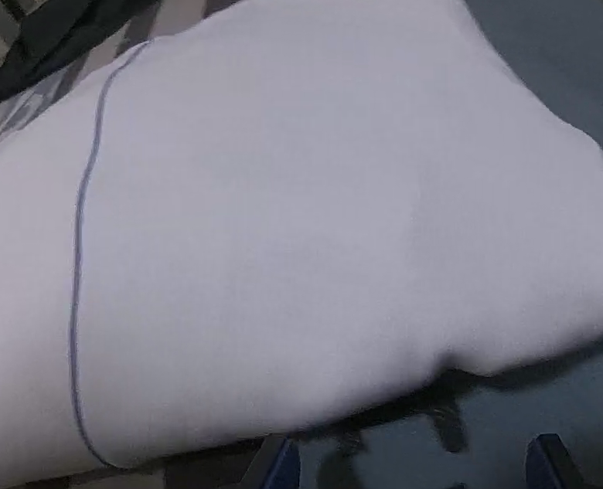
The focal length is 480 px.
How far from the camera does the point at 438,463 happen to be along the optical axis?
0.394ft

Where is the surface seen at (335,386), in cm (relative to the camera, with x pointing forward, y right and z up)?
(13.1, 0.9, -4.0)

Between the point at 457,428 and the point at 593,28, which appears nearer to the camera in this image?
the point at 457,428

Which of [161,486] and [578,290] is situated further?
[161,486]

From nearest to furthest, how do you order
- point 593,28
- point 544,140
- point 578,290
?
point 578,290 < point 544,140 < point 593,28

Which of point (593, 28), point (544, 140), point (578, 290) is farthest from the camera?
point (593, 28)

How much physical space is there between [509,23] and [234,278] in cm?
20.4

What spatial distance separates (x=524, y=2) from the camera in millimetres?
234

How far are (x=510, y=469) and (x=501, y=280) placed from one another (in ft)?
0.177

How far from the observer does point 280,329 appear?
0.136 m

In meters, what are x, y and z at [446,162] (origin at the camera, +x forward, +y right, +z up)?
(0.142, 0.044, 0.026)

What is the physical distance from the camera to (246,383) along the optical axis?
138 mm

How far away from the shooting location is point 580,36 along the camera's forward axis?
0.200 meters

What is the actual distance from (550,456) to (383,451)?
0.183ft

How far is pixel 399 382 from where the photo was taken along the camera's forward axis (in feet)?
0.419

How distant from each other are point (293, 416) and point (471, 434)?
0.175 ft

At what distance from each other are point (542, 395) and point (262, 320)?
0.280 feet

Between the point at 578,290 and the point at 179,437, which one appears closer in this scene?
the point at 578,290

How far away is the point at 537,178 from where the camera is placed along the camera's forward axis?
13.0 cm

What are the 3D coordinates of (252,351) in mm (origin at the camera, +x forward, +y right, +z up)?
(137, -15, -31)

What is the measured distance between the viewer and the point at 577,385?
11.6 cm

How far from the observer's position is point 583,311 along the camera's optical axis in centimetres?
11.2

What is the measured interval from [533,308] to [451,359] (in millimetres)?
27
